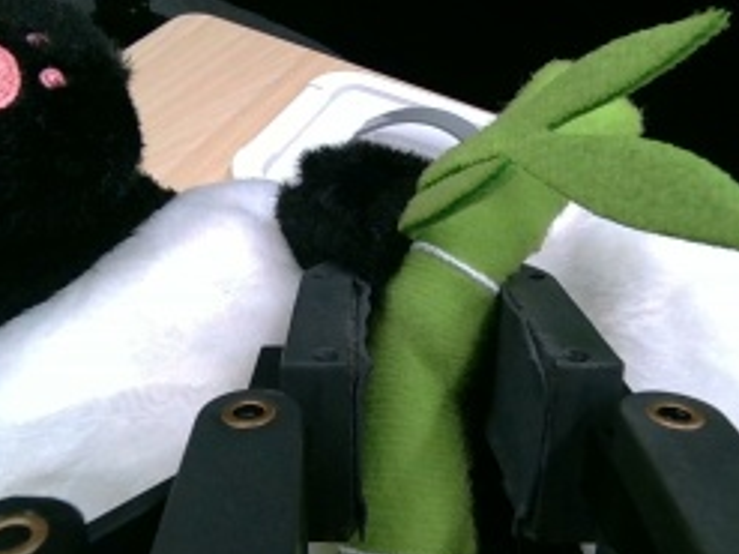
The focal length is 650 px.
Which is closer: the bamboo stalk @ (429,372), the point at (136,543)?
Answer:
the point at (136,543)
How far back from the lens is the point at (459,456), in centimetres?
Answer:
9.2 cm
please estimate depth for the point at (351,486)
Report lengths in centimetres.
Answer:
8.0 cm
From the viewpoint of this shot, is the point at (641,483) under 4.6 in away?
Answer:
yes
